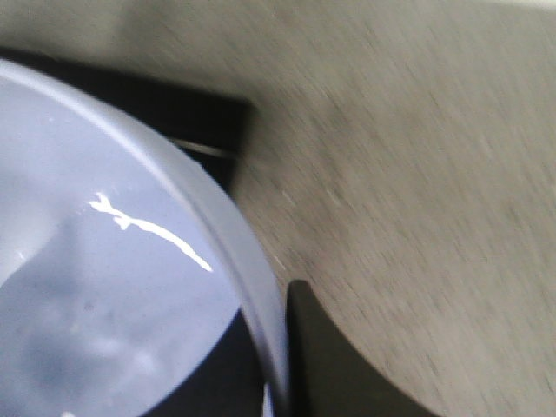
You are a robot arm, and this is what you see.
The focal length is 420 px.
Operator: Give the depth of the spot at pixel [320, 321] relative to the camera. A rough figure will do. Say it as you would aloud.
Robot: Nine centimetres
Operator: What's the camera depth reading for the spot at pixel [152, 140]? A rough figure will do. Say it as you would aloud.
Robot: Thirteen centimetres
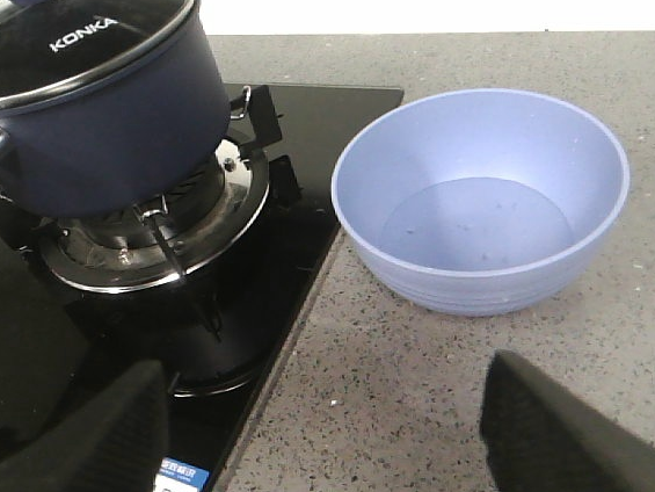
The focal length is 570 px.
Operator: Give the depth of the spot at pixel [627, 82] relative to the camera. A rough figure will do. Say it as you would aloud.
Robot: Forty-four centimetres
Operator: What's the camera depth reading for the spot at pixel [23, 230]? A rough figure will do. Say it as you would aloud.
Robot: Forty-one centimetres
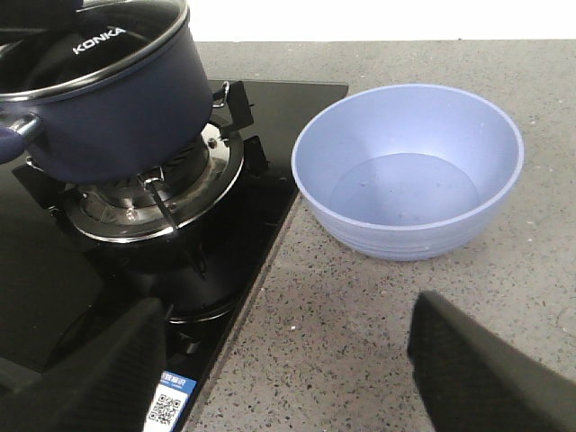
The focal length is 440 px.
Operator: Give the depth of the spot at pixel [299, 337] relative to the camera. A rough figure will do. Say it as you would aloud.
Robot: Twenty-nine centimetres
Operator: What's the camera depth reading for the spot at pixel [558, 159]? A rough figure will do. Say it as you would aloud.
Robot: Thirty-six centimetres
